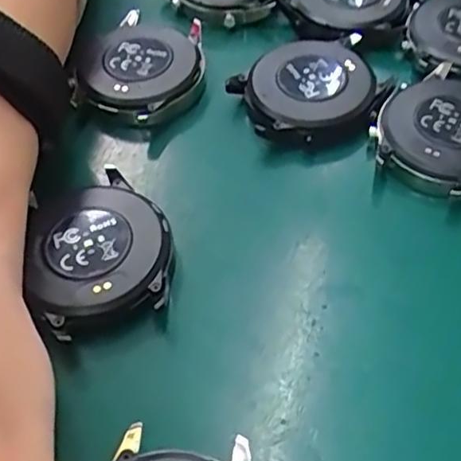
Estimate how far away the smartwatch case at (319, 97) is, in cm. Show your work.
Opposite edges: (247, 114), (360, 37)
True size: about 4.7 cm
Size in pixels = sqrt((360 - 247)^2 + (114 - 37)^2) = 137 px
Focal length: about 630 px
Distance = focal length * true size / size in pixels = 630 * 4.7 / 137 = 21.6 cm
